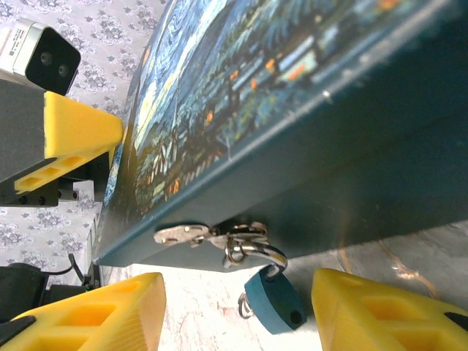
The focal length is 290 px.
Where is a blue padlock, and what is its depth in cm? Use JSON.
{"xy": [275, 303], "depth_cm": 10.7}
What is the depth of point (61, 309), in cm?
6.8
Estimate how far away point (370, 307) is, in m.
0.072
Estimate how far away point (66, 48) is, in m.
0.218
